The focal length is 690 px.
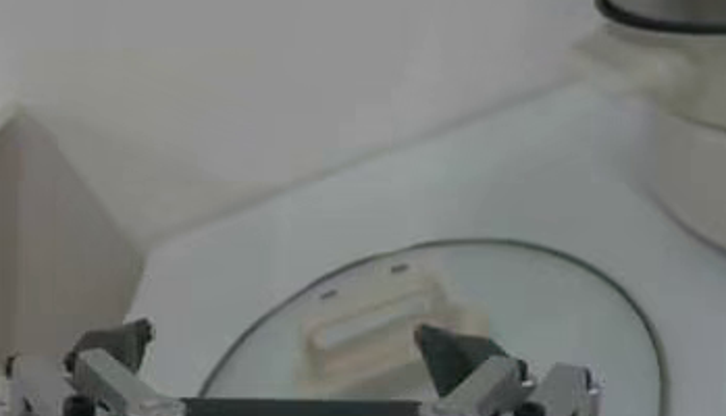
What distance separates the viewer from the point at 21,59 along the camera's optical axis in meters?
0.62

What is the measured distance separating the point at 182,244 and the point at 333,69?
0.23 metres

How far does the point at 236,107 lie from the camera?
2.184ft

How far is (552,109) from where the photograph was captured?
0.65 m

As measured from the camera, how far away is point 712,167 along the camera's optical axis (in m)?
0.39

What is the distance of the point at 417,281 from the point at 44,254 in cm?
48.6

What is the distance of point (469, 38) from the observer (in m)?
0.67

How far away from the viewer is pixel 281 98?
0.67 m

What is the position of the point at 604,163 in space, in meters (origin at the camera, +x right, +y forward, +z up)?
(0.181, 0.553, 0.035)

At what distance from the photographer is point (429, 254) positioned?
0.53m

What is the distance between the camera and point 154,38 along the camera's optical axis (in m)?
0.63

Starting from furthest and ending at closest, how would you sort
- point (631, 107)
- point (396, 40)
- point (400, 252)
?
point (396, 40), point (631, 107), point (400, 252)

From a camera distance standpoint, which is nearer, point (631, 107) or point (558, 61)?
point (631, 107)

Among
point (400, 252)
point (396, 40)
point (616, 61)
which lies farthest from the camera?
point (396, 40)

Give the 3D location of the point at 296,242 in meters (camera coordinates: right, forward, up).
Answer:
(-0.061, 0.610, -0.030)

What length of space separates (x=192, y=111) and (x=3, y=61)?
0.19 metres

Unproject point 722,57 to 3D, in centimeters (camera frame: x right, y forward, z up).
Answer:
(16.4, 33.9, 7.0)

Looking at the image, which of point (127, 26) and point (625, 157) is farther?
point (127, 26)

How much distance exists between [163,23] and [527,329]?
423mm

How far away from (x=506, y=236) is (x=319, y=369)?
0.622 ft

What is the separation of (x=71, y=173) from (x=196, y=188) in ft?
0.43

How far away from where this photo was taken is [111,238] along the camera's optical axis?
710 mm

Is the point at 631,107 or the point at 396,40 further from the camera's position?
the point at 396,40
